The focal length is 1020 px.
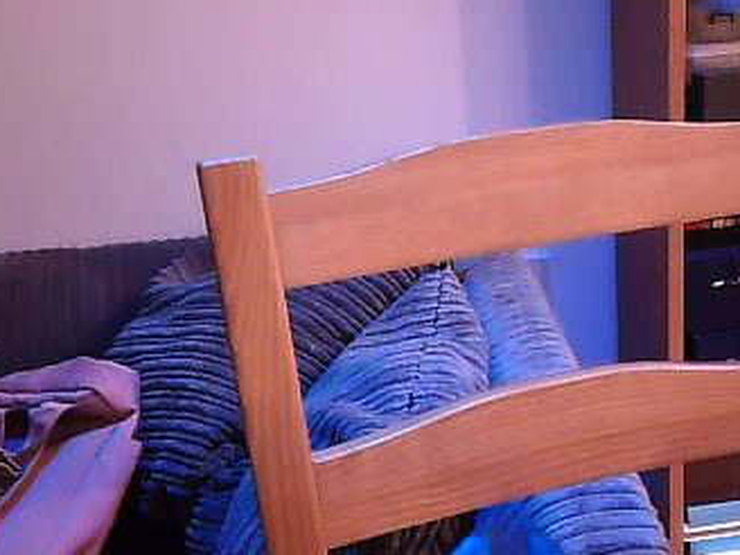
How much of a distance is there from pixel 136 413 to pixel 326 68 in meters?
0.635

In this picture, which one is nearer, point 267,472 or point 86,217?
point 267,472

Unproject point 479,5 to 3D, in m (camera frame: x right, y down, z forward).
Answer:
(0.142, -0.350, 1.325)

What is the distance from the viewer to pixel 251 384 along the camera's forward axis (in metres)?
0.451

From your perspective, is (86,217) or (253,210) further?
(86,217)

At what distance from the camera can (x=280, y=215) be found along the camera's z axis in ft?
1.484

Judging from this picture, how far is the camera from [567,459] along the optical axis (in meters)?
0.506

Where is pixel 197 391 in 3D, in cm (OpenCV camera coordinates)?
(-13.9, 9.3, 83.4)

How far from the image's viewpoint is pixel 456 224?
0.470m

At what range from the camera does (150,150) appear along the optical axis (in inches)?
52.63

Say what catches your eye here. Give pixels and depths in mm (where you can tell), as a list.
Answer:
- pink bag (7, 499): 791 mm
- chair (522, 321)

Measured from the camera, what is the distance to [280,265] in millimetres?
453

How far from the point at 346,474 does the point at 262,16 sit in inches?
36.93

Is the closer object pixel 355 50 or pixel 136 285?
pixel 136 285

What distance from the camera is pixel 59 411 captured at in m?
0.826

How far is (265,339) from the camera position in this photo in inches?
17.63

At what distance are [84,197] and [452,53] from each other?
50.6cm

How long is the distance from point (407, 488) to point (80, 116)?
96.0 centimetres
